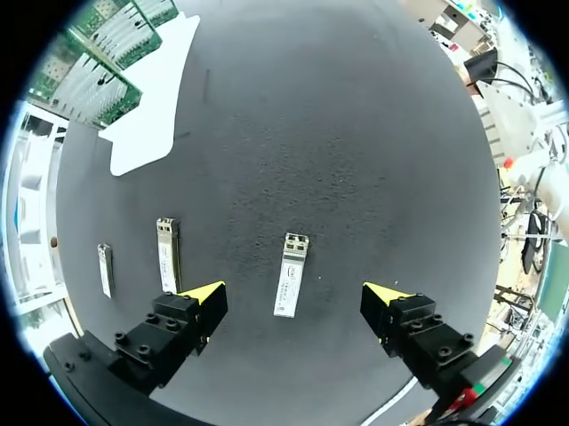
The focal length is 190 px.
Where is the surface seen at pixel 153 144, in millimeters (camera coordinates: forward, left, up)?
(114, 116, 60)

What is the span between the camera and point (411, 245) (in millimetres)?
122

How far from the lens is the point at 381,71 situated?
12.2cm

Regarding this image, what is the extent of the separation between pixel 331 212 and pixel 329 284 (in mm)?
49

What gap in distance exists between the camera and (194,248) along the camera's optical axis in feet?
0.385

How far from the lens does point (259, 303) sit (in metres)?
0.119

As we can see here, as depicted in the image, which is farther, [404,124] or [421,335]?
[404,124]

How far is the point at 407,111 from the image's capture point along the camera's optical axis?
122 millimetres

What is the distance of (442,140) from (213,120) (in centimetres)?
20.0

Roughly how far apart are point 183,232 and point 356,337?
154mm

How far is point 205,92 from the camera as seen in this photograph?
11.7cm

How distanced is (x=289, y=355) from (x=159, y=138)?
0.669 ft

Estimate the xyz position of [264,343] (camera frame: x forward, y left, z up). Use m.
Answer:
(0.119, 0.022, -0.098)

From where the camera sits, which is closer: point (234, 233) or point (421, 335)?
point (421, 335)

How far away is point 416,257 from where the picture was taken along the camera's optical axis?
12.2 centimetres

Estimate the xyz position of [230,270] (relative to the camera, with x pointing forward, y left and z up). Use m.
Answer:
(0.118, 0.042, -0.036)

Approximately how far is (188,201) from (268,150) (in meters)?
0.067

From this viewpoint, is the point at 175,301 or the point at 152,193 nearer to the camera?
the point at 175,301

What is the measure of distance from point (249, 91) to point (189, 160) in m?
0.069

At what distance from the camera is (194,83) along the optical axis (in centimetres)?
11.7

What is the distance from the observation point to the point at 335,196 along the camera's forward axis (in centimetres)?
12.0
